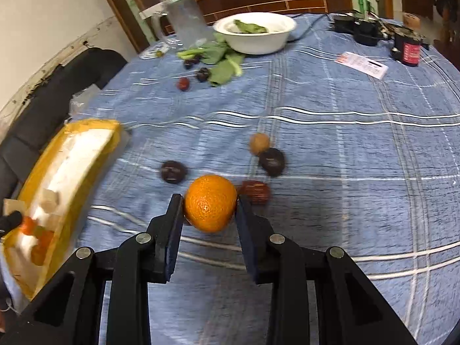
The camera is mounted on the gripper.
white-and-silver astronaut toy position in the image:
white-and-silver astronaut toy not visible
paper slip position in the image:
(362,64)
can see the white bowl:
yep
